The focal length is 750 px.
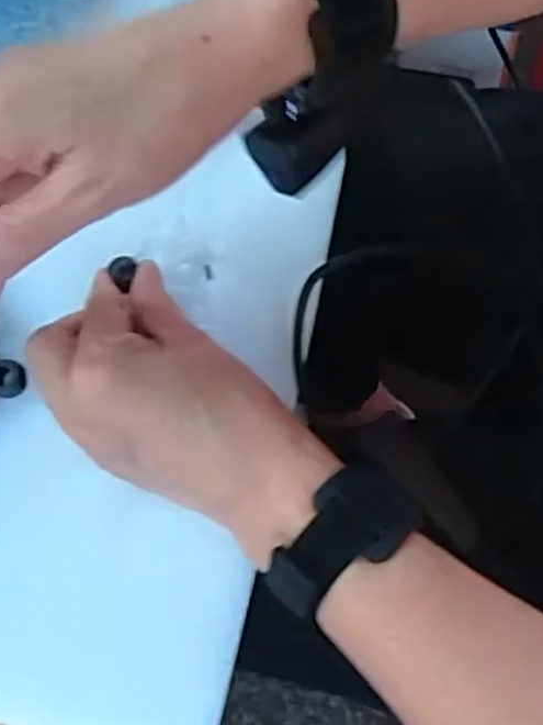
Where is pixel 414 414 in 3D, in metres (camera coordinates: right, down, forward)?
(0.084, 0.031, 0.430)

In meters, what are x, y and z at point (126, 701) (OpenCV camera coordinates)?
(-0.063, 0.151, 0.340)

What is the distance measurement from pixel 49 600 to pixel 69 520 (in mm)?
37

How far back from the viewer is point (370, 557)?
0.933ft

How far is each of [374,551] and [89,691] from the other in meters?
0.153

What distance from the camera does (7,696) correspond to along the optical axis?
0.342 metres

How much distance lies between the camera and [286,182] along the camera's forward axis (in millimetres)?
337

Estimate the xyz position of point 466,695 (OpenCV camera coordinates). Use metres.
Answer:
(0.070, 0.119, 0.260)

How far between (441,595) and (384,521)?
0.116ft

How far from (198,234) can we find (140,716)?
23.0 centimetres

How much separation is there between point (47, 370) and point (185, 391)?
0.066 m

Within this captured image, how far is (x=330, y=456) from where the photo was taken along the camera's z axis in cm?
31.3

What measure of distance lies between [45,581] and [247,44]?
0.831 ft

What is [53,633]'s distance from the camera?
13.87 inches

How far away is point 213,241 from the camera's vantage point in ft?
1.288

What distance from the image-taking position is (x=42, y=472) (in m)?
0.374

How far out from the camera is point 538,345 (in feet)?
1.406

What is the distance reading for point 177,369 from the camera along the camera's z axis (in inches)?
12.66
